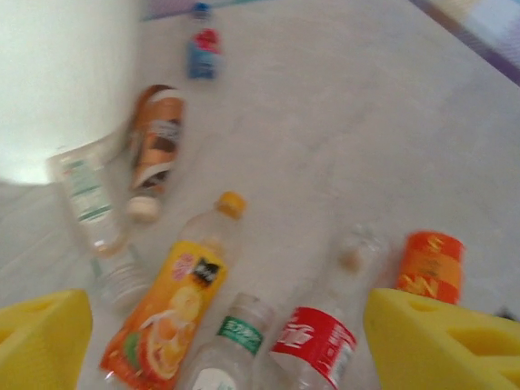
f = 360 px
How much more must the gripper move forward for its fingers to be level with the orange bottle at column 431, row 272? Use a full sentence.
Moving straight along its axis, the tool tip reaches the level of the orange bottle at column 431, row 272 after 202 millimetres.
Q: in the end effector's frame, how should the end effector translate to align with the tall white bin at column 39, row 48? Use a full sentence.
The gripper is lined up with the tall white bin once it moves 132 millimetres to the left and 42 millimetres up.
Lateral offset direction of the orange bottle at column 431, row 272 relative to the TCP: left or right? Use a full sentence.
Relative to the gripper, the orange bottle at column 431, row 272 is on the right.
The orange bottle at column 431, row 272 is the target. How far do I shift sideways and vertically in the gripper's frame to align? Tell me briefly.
It's 203 millimetres to the right and 169 millimetres down.
